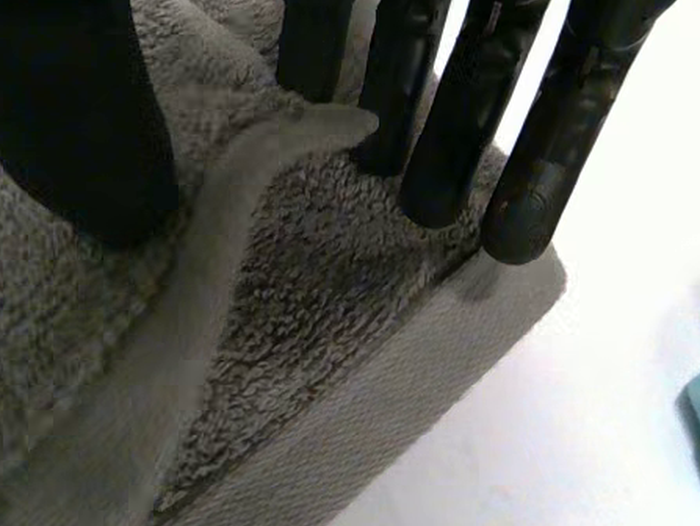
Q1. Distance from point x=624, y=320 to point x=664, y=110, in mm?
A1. About 140 mm apart.

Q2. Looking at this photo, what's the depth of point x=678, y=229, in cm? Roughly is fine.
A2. Maybe 25 cm.

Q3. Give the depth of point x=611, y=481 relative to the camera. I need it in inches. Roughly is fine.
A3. Maybe 7 in.

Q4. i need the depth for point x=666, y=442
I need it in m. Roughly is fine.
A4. Roughly 0.19 m.

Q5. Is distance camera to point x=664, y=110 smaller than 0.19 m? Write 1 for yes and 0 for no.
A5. 0

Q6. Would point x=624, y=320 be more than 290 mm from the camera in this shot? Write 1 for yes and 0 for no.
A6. 0

